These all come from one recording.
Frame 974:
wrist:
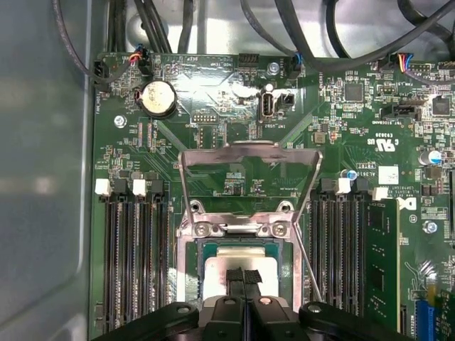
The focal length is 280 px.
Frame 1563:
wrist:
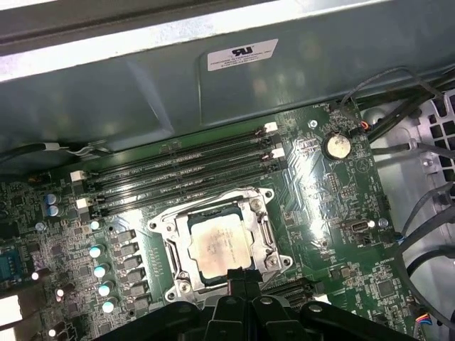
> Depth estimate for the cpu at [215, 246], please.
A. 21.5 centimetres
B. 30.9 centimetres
A
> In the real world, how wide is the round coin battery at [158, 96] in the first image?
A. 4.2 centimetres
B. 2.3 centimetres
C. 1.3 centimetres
B
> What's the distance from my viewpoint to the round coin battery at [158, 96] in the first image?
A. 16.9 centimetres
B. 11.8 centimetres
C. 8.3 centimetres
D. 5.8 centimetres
A
